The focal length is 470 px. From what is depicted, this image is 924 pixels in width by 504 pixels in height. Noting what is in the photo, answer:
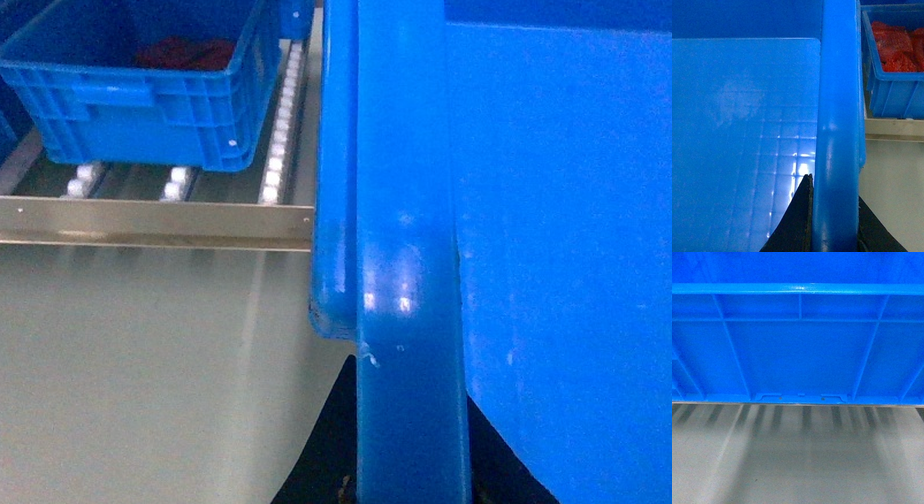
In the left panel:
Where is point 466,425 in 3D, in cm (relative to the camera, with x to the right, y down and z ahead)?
(1.9, 2.5, 6.5)

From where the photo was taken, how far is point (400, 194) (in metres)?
0.072

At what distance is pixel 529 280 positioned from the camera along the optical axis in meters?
0.227

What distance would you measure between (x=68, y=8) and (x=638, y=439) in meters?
1.032

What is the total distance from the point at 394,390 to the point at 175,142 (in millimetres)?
733

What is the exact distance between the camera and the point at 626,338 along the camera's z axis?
217 millimetres

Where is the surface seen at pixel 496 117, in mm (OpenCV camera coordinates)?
(89, -75, 259)

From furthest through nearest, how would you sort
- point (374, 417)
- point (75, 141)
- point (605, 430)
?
point (75, 141) → point (605, 430) → point (374, 417)

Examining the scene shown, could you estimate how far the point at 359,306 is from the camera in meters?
0.068

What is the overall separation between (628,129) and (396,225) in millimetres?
250

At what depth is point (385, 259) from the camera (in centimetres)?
7.0

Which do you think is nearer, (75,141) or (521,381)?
(521,381)

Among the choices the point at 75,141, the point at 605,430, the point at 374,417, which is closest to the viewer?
the point at 374,417

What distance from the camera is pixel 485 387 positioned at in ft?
0.742

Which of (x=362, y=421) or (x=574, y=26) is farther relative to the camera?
(x=574, y=26)

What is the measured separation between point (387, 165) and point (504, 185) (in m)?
0.192

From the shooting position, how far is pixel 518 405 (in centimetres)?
21.6

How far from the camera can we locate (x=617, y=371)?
0.212m

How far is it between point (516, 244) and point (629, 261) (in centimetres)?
5.9

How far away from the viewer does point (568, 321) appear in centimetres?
21.5

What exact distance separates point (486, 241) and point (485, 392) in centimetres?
7.8

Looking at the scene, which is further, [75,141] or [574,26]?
[75,141]

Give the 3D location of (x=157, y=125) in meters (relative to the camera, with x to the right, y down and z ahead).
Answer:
(-0.260, -0.185, 0.697)
